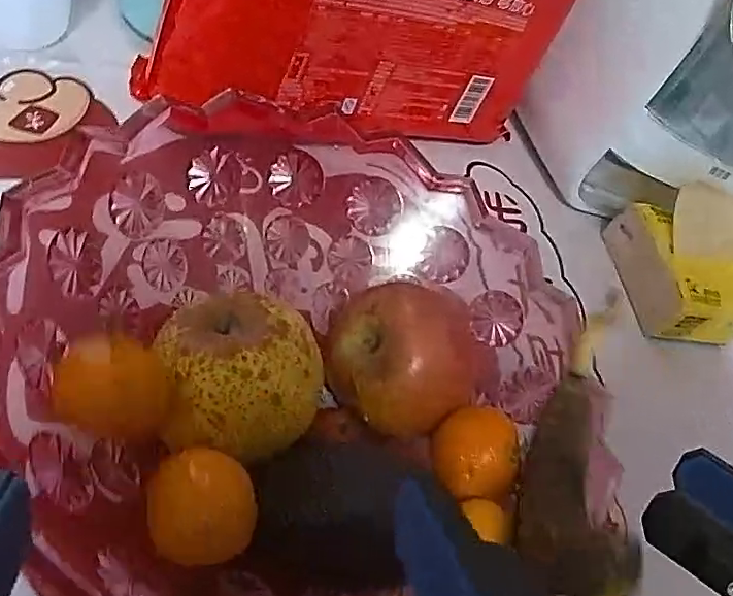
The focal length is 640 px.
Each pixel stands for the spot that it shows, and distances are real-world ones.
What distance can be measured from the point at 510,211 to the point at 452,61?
0.122 m

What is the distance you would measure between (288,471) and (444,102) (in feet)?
0.963

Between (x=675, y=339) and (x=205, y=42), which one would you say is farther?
(x=675, y=339)

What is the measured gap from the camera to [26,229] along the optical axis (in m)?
0.197

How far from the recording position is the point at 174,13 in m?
0.307

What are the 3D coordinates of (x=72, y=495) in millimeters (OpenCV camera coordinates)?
(-89, 62, 175)

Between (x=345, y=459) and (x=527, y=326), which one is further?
(x=527, y=326)

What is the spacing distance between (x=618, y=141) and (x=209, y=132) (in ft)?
1.008

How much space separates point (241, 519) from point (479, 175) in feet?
1.129

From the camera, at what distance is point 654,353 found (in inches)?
18.08

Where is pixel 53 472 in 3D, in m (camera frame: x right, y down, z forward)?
(-0.095, 0.054, 0.172)

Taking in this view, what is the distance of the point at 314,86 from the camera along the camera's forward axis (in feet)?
1.179

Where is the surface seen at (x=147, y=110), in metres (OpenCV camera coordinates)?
(-0.090, -0.081, 0.250)

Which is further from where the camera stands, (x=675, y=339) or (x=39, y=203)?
(x=675, y=339)

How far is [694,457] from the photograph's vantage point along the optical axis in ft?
0.650

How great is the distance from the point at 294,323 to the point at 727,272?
0.406m

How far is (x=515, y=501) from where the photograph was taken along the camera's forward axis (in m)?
0.242

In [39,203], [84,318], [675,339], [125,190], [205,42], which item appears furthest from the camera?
[675,339]

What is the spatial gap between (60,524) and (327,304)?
0.596 ft

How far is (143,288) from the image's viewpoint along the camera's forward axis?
10.21 inches

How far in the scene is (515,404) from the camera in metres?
0.301

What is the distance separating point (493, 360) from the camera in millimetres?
314

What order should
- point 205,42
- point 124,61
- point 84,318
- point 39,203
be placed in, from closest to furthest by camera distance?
point 39,203, point 84,318, point 205,42, point 124,61
